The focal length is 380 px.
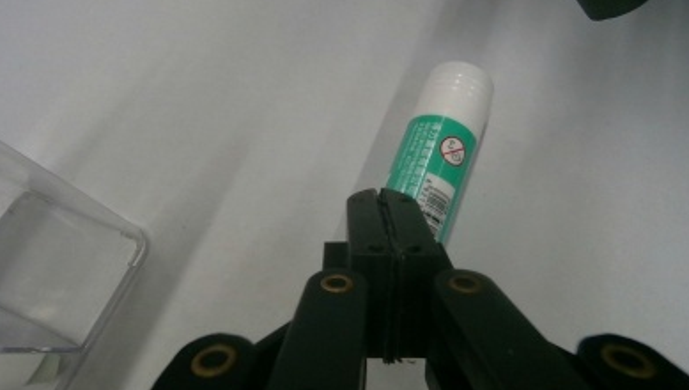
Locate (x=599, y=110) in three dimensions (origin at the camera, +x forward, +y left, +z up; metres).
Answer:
(0.159, -0.105, 0.035)

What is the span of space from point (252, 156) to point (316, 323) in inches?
4.07

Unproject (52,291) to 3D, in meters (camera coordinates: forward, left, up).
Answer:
(0.132, 0.103, -0.034)

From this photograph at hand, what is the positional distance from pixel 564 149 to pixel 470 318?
117mm

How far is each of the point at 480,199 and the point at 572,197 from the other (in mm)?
34

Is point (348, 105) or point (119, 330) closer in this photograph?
point (119, 330)

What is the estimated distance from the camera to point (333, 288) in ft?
0.233

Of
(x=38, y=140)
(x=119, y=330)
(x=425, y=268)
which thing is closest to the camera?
(x=425, y=268)

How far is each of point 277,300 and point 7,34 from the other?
0.607 ft

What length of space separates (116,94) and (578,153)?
0.636ft

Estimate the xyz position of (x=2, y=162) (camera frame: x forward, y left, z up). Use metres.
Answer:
(0.152, 0.139, 0.013)

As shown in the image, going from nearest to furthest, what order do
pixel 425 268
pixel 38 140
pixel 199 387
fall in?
pixel 199 387 < pixel 425 268 < pixel 38 140

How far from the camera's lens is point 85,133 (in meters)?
0.157

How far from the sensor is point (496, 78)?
0.545 feet

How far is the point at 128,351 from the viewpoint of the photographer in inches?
4.87

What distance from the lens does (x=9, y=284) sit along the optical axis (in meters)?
0.133

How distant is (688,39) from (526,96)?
8.1cm

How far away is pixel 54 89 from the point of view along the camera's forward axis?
16.7 centimetres

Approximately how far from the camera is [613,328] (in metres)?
0.125

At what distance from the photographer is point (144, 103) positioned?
0.163m

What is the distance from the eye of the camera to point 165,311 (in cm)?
12.9

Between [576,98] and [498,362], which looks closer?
[498,362]

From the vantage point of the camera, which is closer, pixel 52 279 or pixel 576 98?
pixel 52 279
